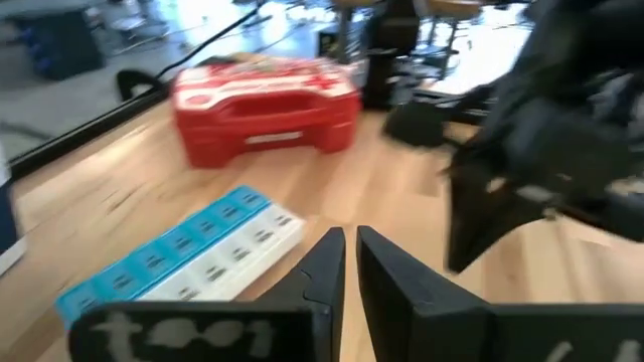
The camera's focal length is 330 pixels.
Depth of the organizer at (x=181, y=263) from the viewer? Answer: 10 inches
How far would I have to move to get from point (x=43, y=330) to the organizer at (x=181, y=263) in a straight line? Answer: 5 inches
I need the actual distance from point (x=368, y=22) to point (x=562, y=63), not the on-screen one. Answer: 15 inches
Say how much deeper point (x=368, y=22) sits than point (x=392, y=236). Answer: 7 inches
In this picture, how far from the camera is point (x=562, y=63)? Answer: 8 inches
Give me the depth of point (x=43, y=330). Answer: 10 inches
